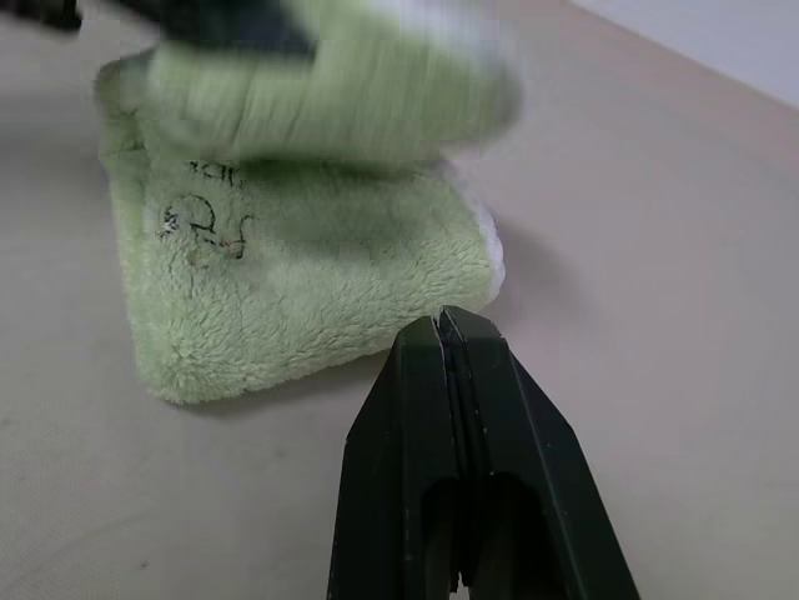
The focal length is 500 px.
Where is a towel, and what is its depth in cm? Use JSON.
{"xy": [272, 271], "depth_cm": 14.3}
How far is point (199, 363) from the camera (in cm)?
13.6
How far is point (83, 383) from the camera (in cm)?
14.6
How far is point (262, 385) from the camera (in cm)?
14.1
